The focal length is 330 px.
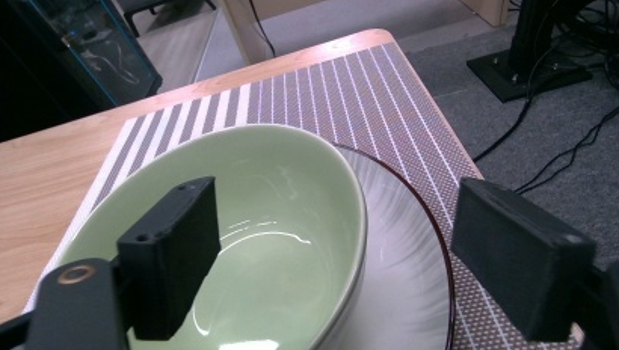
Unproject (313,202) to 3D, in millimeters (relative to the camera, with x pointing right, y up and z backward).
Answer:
(2, -13, -158)

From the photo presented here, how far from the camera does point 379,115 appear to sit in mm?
255

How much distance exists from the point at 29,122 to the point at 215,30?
1.509 m

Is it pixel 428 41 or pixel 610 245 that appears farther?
pixel 428 41

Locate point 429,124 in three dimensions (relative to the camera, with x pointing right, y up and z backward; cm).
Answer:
(8.6, 3.6, -23.4)

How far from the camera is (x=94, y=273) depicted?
0.197 ft

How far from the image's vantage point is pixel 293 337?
0.154 metres

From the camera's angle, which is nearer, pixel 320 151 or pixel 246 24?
pixel 320 151

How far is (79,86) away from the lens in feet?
4.127

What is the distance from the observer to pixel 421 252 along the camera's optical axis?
14.6 cm

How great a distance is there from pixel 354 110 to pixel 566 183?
3.070ft

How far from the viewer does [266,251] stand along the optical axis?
0.181 m

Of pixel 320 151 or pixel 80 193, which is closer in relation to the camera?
pixel 320 151

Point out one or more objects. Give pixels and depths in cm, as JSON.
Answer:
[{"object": "bowl", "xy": [239, 222], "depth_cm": 18.0}, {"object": "white plate", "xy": [411, 273], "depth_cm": 14.9}]

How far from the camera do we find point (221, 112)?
323 millimetres

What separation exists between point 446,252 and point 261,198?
0.091 m

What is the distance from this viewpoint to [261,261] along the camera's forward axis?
0.181 metres

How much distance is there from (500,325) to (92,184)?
1.072 feet
